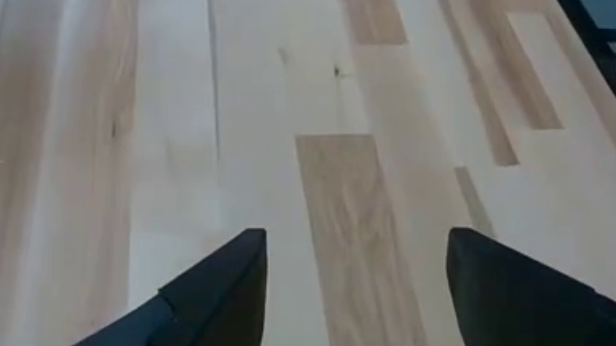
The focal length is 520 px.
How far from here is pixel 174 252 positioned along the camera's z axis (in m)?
0.24

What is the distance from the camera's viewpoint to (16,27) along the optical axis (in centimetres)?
30.1

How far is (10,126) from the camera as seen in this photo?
0.870 feet

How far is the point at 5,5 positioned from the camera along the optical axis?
12.16 inches

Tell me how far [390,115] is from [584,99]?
14.5 centimetres

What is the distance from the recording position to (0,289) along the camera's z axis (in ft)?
0.73

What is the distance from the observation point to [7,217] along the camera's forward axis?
0.24 m

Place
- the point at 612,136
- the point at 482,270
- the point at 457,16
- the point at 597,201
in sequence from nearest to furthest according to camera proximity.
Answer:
the point at 482,270 → the point at 597,201 → the point at 612,136 → the point at 457,16

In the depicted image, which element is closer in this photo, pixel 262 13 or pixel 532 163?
pixel 532 163

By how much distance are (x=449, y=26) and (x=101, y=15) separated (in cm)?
23.4

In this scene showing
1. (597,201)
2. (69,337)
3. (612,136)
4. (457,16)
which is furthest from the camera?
(457,16)

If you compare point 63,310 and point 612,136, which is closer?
point 63,310

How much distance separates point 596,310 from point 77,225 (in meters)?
0.23

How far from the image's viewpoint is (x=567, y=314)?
0.07m

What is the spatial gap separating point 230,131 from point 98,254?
3.73 inches

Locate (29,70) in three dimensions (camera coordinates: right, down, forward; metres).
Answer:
(-0.155, -0.057, 0.286)

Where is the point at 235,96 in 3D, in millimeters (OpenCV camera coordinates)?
(-42, -45, 301)

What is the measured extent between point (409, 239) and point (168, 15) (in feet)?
0.67

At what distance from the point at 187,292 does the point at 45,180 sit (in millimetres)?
210

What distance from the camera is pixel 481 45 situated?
14.29 inches

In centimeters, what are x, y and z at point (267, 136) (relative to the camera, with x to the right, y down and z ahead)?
(-2.3, -2.1, 29.0)

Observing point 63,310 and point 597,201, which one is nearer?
point 63,310

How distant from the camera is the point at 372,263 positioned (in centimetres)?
25.8
